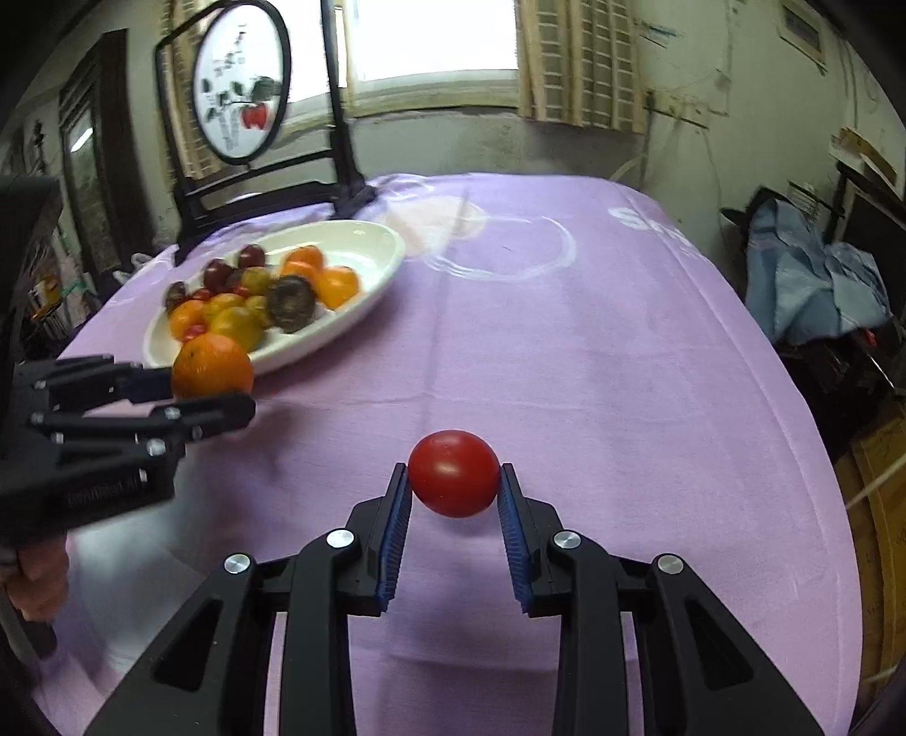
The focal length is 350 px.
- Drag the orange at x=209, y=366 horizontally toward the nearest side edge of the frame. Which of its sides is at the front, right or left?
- left
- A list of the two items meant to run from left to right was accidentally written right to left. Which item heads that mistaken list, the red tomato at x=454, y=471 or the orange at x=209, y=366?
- the red tomato
